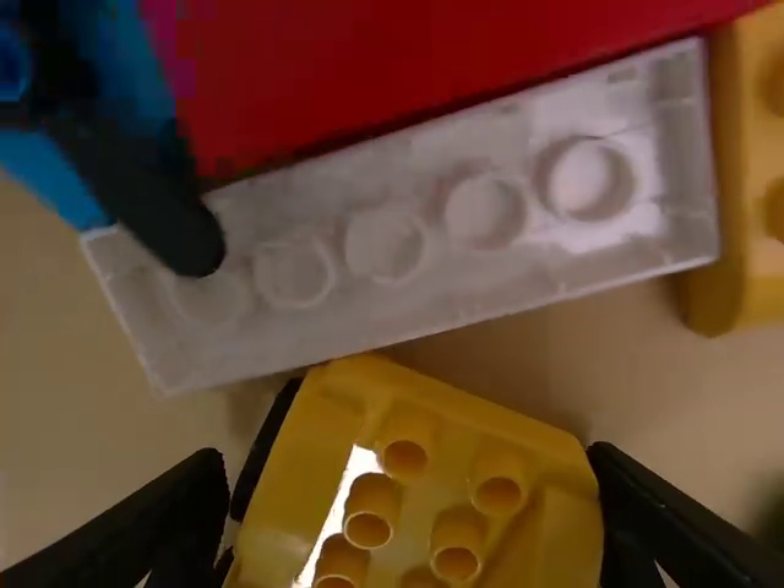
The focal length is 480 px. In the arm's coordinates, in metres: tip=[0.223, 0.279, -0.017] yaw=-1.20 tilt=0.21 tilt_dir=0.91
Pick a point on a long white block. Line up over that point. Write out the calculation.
Long white block: pixel (441, 214)
Spot straight below the gripper: (405, 472)
Error right in the picture ≈ 0.006 m
Error up in the picture ≈ 0.051 m
Picture right, in the arm's axes = (cos(yaw), sin(yaw)) = (cos(-1.20), sin(-1.20)) = (0.362, -0.932)
Picture up, in the arm's axes = (-sin(yaw), cos(yaw)) = (0.932, 0.362)
Move = error right × picture right + error up × picture up = 0.006 × (0.362, -0.932) + 0.051 × (0.932, 0.362) = (0.050, 0.013) m
Target = tip + move = (0.223, 0.279) + (0.050, 0.013) = (0.273, 0.292) m
Distance to move = √(0.050² + 0.013²) = 0.052 m
Lined up before moving (within 0.02 m)? 0.052 ≥ 0.02, so no
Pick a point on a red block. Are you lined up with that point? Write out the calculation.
Red block: pixel (429, 63)
Spot straight below the gripper: (405, 472)
Error right in the picture ≈ 0.006 m
Error up in the picture ≈ 0.070 m
Picture right, in the arm's axes = (cos(yaw), sin(yaw)) = (cos(-1.20), sin(-1.20)) = (0.362, -0.932)
Picture up, in the arm's axes = (-sin(yaw), cos(yaw)) = (0.932, 0.362)
Move = error right × picture right + error up × picture up = 0.006 × (0.362, -0.932) + 0.070 × (0.932, 0.362) = (0.067, 0.020) m
Target = tip + move = (0.223, 0.279) + (0.067, 0.020) = (0.290, 0.299) m
Distance to move = √(0.067² + 0.020²) = 0.070 m
Lined up (within 0.02 m)? 0.070 ≥ 0.02, so no
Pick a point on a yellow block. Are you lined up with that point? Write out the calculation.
Yellow block: pixel (404, 423)
Spot straight below the gripper: (405, 472)
Error right in the picture ≈ 0.002 m
Error up in the picture ≈ 0.019 m
Picture right, in the arm's axes = (cos(yaw), sin(yaw)) = (cos(-1.20), sin(-1.20)) = (0.362, -0.932)
Picture up, in the arm's axes = (-sin(yaw), cos(yaw)) = (0.932, 0.362)
Move = error right × picture right + error up × picture up = 0.002 × (0.362, -0.932) + 0.019 × (0.932, 0.362) = (0.018, 0.005) m
Target = tip + move = (0.223, 0.279) + (0.018, 0.005) = (0.241, 0.284) m
Distance to move = √(0.018² + 0.005²) = 0.019 m
Lined up (within 0.02 m)? 0.019 < 0.02, so yes
